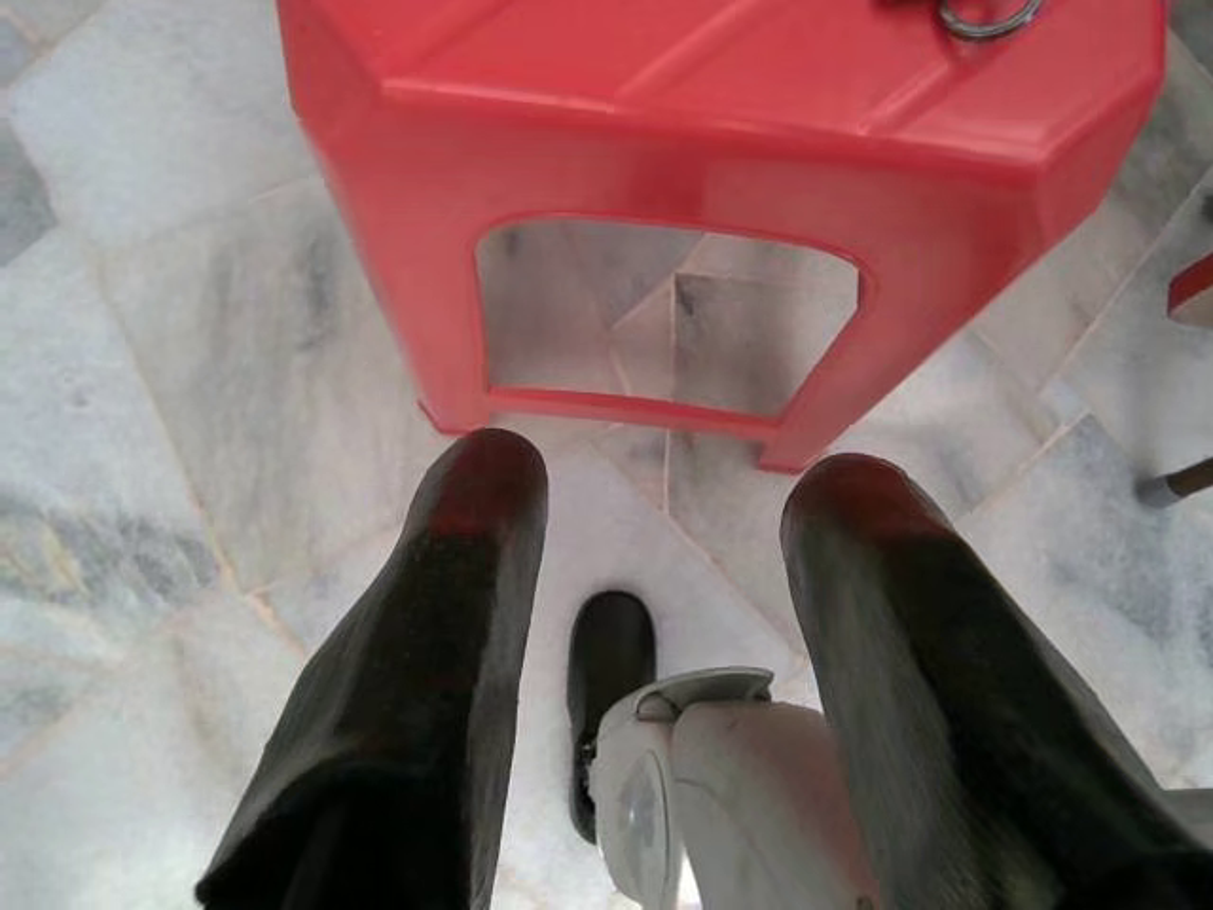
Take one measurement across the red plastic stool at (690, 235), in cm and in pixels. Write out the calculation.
Actual size: about 24.2 cm
Edge pixels: (355, 235), (1062, 235)
Size in the image = 1062 - 355 = 707 px
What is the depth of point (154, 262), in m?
0.668
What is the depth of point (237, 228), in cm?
67.3
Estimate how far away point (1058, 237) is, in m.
0.253
